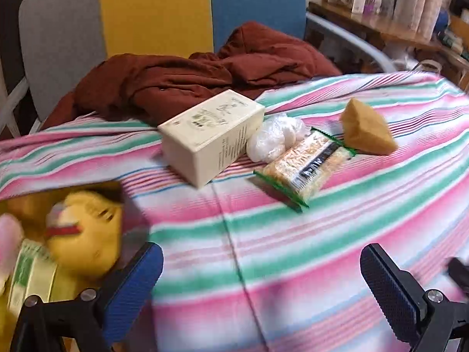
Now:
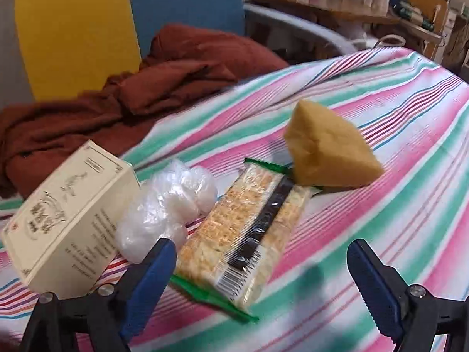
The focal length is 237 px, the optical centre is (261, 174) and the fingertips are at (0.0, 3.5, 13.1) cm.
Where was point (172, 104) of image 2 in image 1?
[270, 83]
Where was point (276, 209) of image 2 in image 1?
[327, 156]
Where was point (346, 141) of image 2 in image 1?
[376, 125]
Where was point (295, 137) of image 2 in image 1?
[346, 119]
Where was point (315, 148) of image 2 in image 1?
[357, 126]
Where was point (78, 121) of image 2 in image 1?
[201, 77]
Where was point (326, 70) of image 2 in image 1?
[371, 82]
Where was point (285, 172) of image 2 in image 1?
[335, 140]
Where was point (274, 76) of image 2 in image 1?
[336, 79]
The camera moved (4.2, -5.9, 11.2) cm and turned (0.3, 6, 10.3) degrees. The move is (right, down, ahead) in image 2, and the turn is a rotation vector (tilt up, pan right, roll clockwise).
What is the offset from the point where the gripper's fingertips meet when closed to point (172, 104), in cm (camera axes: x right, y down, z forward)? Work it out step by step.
Match in image 1: (270, 83)
Lens distortion: too large to triangulate
Estimated depth: about 20.9 cm
Right of the camera: about -8.4 cm
Down from the camera: about -6.6 cm
Offset = (right, down, depth) - fingertips = (-8.4, -6.6, 20.9) - (0.0, 3.5, 13.1) = (-8.4, -10.1, 7.8) cm
Is that point where the fingertips would close? no
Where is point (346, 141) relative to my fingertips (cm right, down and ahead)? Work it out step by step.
Match in image 1: (376, 125)
Lens distortion: too large to triangulate
Estimated depth: about 16.4 cm
Right of the camera: about 6.2 cm
Down from the camera: about -2.4 cm
Offset = (right, down, depth) - fingertips = (6.2, -2.4, 16.4) - (0.0, 3.5, 13.1) = (6.2, -5.9, 3.3) cm
Is that point where the fingertips would close? no
